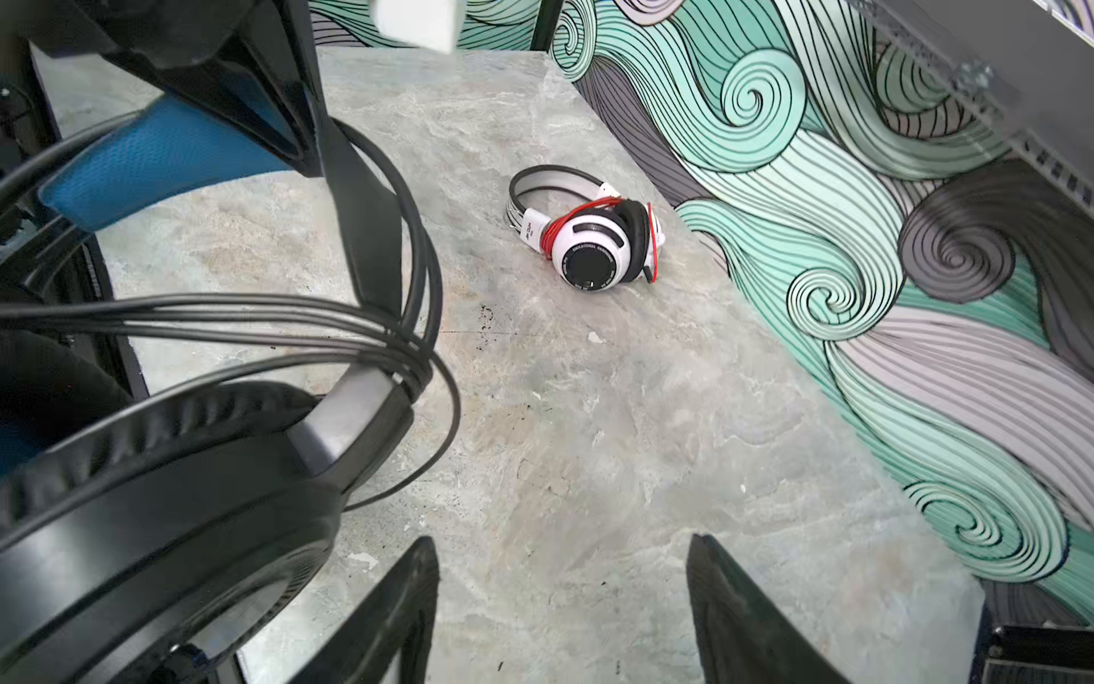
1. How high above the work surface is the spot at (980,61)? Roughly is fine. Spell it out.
Thirty-five centimetres.
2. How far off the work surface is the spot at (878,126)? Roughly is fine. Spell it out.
Twenty-six centimetres.
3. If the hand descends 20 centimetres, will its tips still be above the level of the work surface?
Yep.
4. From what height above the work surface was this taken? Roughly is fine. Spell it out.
Thirty-eight centimetres.
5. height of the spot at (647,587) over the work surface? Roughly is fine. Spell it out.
Zero centimetres.
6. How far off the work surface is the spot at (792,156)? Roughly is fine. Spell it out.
Seventeen centimetres.
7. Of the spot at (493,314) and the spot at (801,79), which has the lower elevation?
The spot at (493,314).
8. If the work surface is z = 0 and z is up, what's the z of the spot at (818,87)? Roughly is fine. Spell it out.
Twenty-four centimetres.
